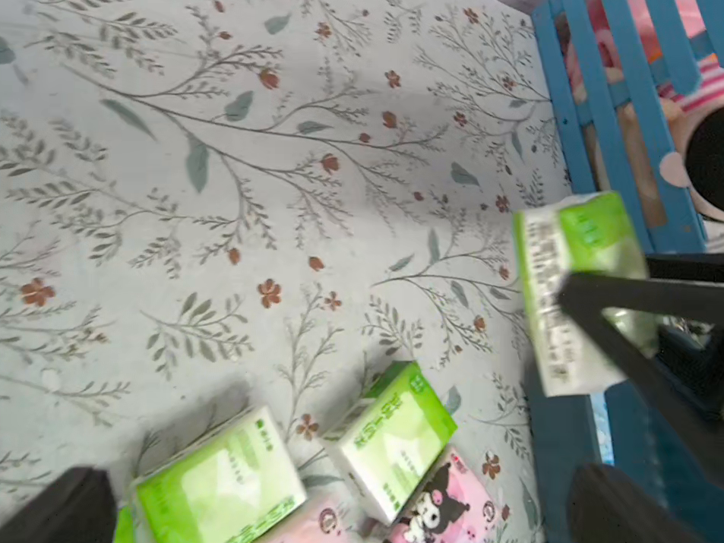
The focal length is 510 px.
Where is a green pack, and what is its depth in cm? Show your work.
Position in the image: (387, 443)
Edge pixels: (351, 486), (436, 393)
Apparent size = sqrt((436 - 351)^2 + (486 - 393)^2) = 126 px
Real size: about 7.4 cm
Distance from the camera = focal length * real size / apparent size = 510 * 7.4 / 126 = 30.0 cm
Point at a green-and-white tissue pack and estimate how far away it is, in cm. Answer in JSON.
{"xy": [574, 235], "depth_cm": 20.7}
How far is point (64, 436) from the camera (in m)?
0.256
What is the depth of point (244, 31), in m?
0.391
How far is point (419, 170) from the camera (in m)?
0.430
